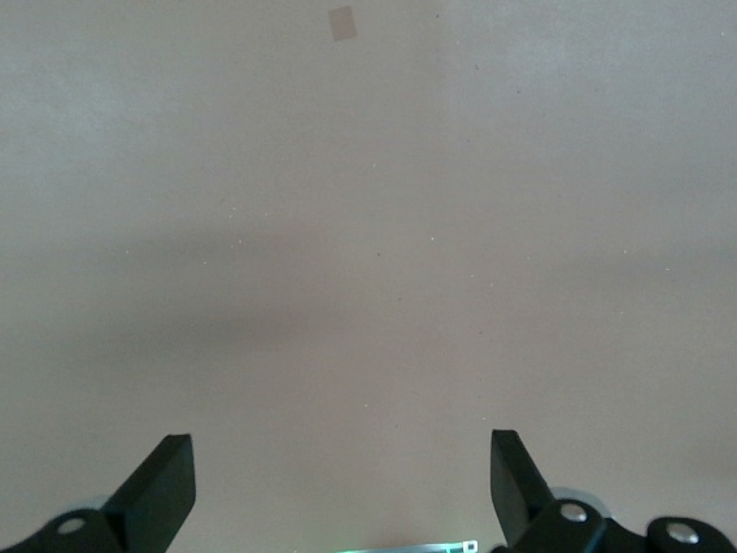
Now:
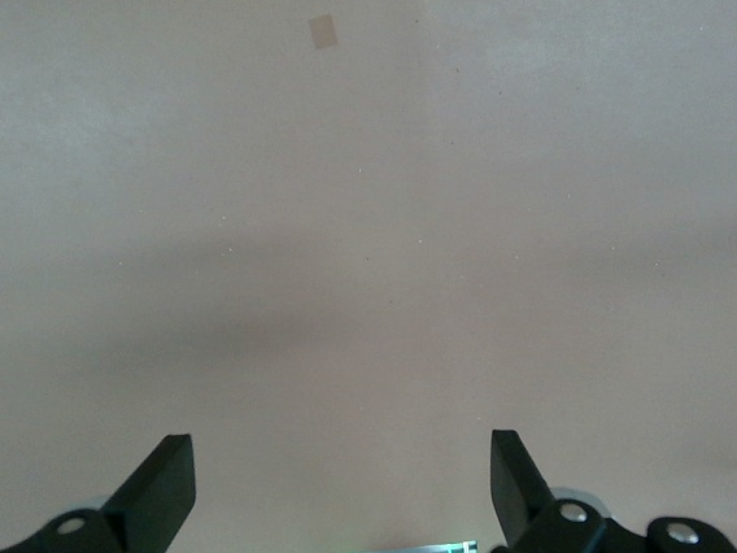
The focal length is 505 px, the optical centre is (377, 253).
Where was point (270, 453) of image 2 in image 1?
[272, 448]
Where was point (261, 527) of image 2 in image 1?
[260, 522]
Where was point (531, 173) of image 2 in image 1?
[546, 173]
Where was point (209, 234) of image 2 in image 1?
[219, 225]
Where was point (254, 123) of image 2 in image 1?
[269, 114]
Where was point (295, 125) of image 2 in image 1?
[310, 117]
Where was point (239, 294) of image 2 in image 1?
[247, 286]
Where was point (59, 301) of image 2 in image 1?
[63, 289]
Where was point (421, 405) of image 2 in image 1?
[426, 404]
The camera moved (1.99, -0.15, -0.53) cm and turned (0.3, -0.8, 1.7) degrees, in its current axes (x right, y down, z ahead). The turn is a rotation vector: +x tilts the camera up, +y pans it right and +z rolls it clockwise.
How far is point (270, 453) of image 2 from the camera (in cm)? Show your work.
Match in image 1: (272, 448)
Lens distortion: small
Without the rotation = (272, 448) rotated by (-0.3, 0.8, -1.7) degrees = (285, 453)
Parallax in x = 285 − 270 = 15 px
Pixels from centre = 285 − 377 = -92 px
Depth = (focal length × move right − pixels from centre × move ahead) / parallax = (505 × 1.99 − (-92) × (-0.53)) / 15 = (1004.95 − 48.76) / 15 = 956.19 / 15 = 63.7 cm
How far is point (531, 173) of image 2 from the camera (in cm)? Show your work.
Match in image 1: (546, 173)
Lens distortion: small
Without the rotation = (546, 173) rotated by (-0.3, 0.8, -1.7) degrees = (551, 170)
Parallax in x = 551 − 531 = 20 px
Pixels from centre = 551 − 377 = 174 px
Depth = (focal length × move right − pixels from centre × move ahead) / parallax = (505 × 1.99 − 174 × (-0.53)) / 20 = (1004.95 − (-92.22)) / 20 = 1097.17 / 20 = 54.9 cm
